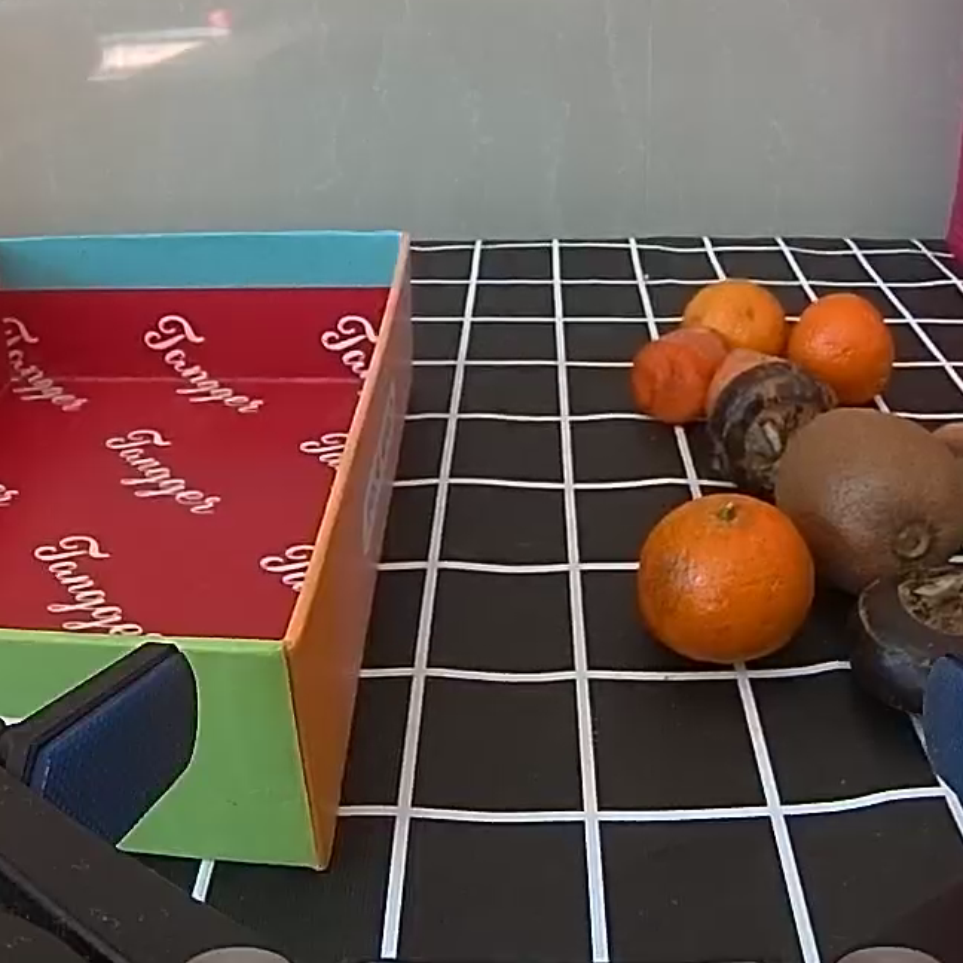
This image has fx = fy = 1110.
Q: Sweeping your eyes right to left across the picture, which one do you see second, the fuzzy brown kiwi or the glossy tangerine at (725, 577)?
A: The glossy tangerine.
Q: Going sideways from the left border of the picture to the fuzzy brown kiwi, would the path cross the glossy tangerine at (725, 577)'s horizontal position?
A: Yes.
